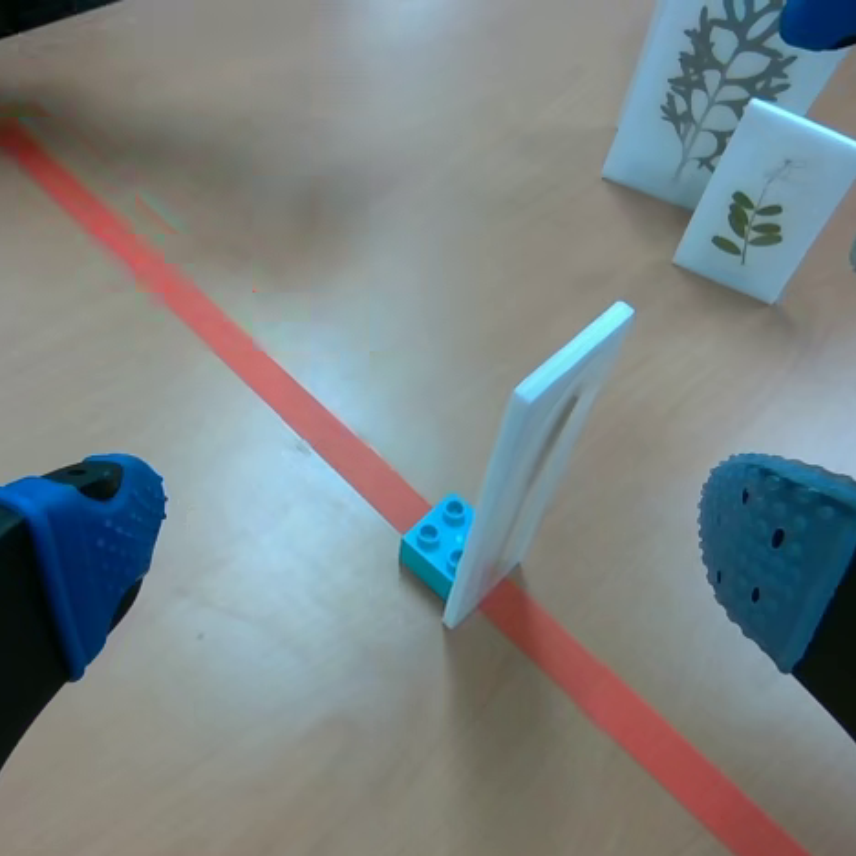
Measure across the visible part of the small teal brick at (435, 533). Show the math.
Physical span ≈ 3.4 cm
Endpoints: (421, 578), (448, 496)
Span in the image = √((448 - 421)² + (578 - 496)²) = 86 px
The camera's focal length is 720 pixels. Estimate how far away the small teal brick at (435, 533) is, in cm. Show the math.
Depth = focal length · physical span / span in the image = 720 · 3.4 / 86 = 28.5 cm
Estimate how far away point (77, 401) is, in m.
0.331
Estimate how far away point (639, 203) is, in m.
0.435
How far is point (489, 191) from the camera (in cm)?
43.0
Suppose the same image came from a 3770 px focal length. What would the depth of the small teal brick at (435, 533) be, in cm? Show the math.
Depth = focal length · physical span / span in the image = 3770 · 3.4 / 86 = 149.0 cm
